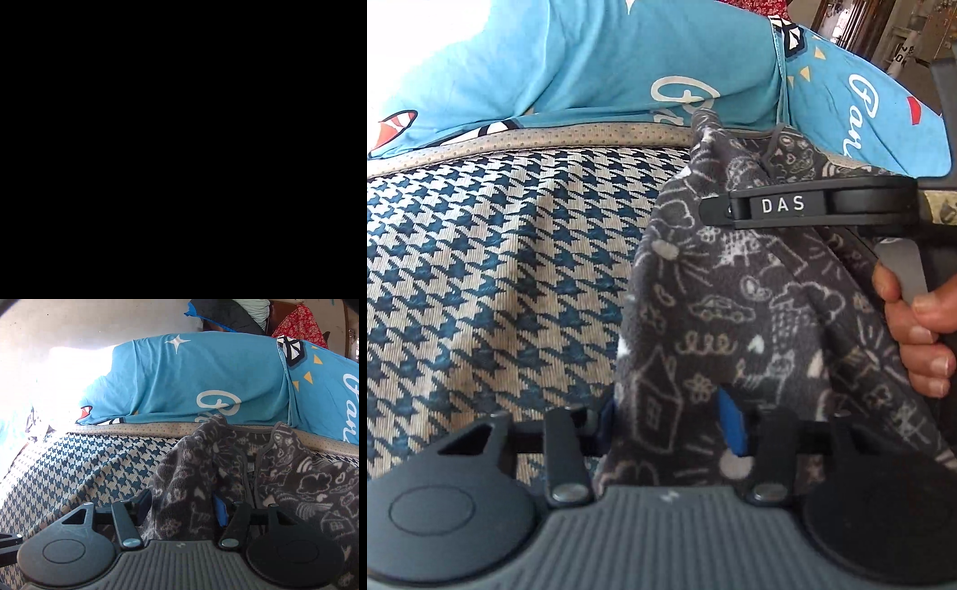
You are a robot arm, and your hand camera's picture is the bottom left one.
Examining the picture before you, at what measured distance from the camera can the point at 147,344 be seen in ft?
0.853

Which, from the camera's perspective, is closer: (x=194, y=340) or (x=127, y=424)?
(x=194, y=340)

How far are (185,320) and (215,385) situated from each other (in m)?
1.188

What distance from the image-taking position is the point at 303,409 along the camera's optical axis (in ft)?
0.717

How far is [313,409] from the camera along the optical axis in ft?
0.695

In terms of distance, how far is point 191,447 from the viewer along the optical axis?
0.145 metres

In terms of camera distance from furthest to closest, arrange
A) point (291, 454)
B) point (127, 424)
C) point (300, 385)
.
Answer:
point (127, 424)
point (300, 385)
point (291, 454)

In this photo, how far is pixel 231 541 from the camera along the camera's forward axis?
5.6cm

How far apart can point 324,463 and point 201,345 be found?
0.841 feet

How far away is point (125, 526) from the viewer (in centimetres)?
6.7

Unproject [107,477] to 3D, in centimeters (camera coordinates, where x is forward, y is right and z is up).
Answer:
(23.0, -10.7, -3.3)

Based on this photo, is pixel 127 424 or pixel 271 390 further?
pixel 127 424

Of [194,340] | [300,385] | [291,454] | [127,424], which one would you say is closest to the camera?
[291,454]

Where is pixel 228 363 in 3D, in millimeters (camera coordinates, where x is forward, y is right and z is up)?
(236, 78, 149)

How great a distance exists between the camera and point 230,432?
24.0 centimetres

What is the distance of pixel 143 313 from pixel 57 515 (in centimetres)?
109.4

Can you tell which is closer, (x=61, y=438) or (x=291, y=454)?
(x=291, y=454)

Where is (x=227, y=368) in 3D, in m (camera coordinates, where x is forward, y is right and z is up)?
(0.240, 0.077, 0.140)

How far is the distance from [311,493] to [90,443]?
363 millimetres

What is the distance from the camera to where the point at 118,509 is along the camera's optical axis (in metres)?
0.081

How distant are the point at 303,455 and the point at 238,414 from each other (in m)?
0.133

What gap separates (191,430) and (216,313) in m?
0.949

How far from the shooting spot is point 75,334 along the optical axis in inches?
19.80
